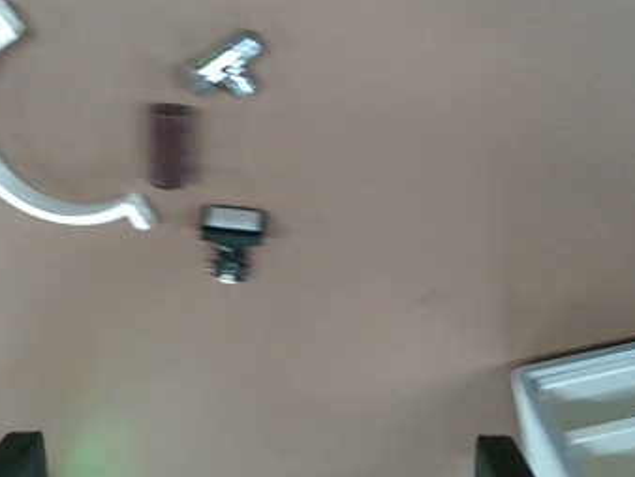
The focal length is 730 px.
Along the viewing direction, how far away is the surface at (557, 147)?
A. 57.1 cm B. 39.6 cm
A. 57.1 cm
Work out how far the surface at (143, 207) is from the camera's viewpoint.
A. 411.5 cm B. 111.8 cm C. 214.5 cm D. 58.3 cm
D. 58.3 cm
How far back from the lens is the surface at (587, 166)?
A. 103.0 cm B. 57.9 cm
B. 57.9 cm
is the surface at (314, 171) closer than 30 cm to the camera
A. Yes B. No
B. No
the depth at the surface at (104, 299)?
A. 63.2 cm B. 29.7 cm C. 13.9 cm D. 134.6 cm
A. 63.2 cm
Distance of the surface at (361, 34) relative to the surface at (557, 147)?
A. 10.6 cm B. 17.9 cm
B. 17.9 cm
